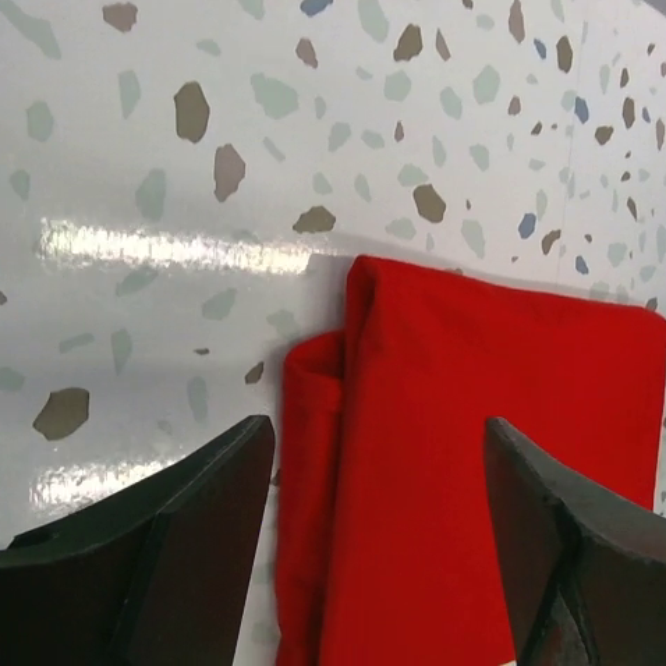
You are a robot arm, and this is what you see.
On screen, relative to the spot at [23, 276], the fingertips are lower.
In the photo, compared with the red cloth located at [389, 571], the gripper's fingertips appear higher.
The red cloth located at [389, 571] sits 13 centimetres from the gripper's fingertips.
